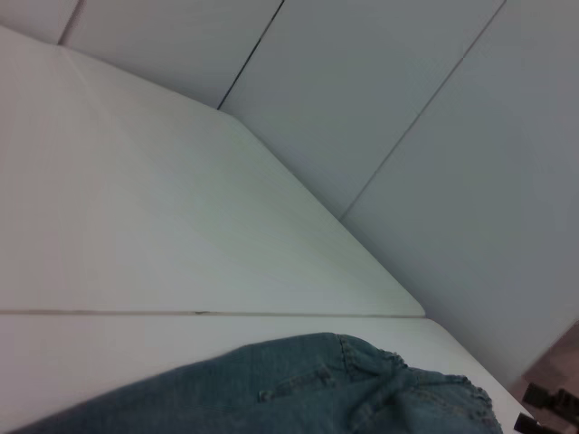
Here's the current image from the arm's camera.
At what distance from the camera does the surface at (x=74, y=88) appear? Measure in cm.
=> 73.9
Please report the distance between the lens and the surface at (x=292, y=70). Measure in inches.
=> 42.5
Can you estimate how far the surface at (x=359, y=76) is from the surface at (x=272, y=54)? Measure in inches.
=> 8.2
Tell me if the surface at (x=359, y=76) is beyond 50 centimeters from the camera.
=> yes
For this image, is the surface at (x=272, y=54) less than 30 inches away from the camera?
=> no
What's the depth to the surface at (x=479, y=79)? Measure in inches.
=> 34.0
